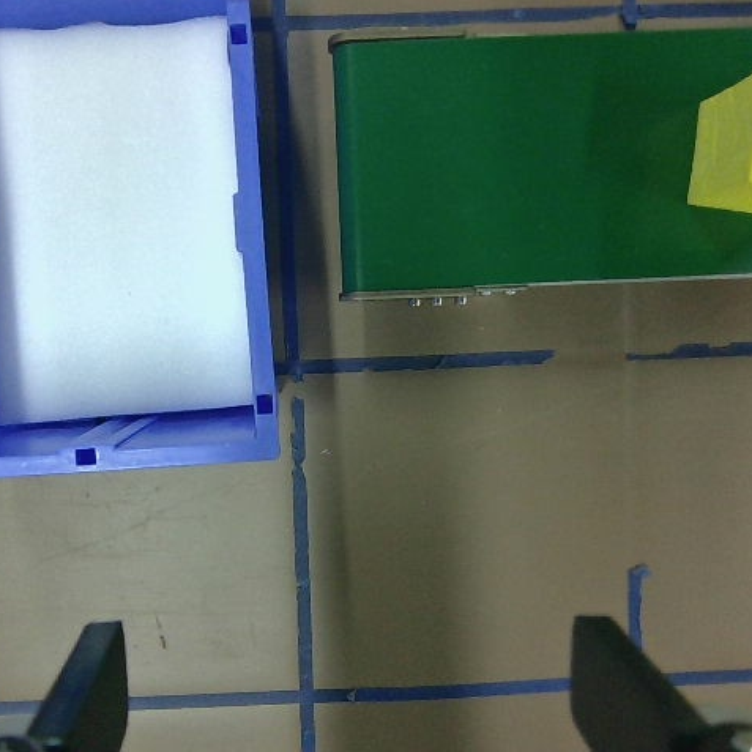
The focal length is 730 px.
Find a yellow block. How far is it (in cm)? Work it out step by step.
Pixel: (740, 161)
Endpoints: (737, 84), (737, 210)
Span in pixels = 210 − 84 = 126 px
Actual span ≈ 7.0 cm
Distance = focal length × actual span ÷ span in pixels = 730 × 7.0 ÷ 126 = 40.6 cm
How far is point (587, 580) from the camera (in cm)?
52.7
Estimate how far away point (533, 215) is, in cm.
44.2
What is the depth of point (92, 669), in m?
0.122
